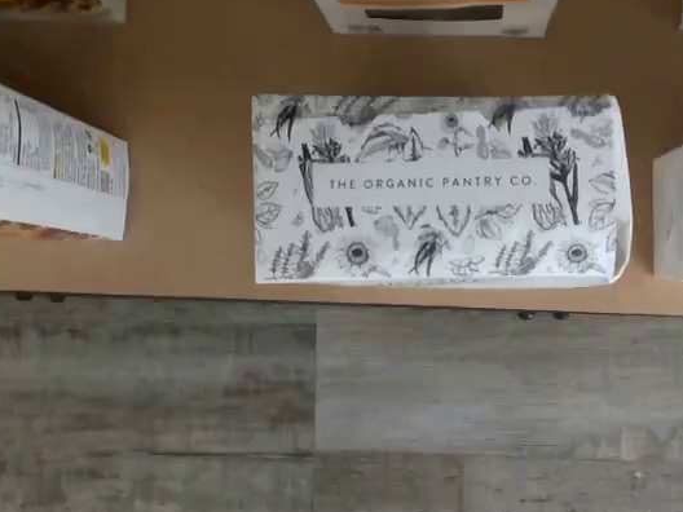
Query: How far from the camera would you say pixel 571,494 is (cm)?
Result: Approximately 49.0 centimetres.
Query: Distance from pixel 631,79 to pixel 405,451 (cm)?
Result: Approximately 26.6 centimetres.
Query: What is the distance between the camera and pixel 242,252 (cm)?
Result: Approximately 45.1 centimetres.
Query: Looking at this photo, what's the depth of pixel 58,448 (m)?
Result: Approximately 0.539 metres.
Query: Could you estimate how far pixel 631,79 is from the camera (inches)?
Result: Approximately 16.7 inches.
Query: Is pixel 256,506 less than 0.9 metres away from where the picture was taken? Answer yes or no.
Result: Yes.
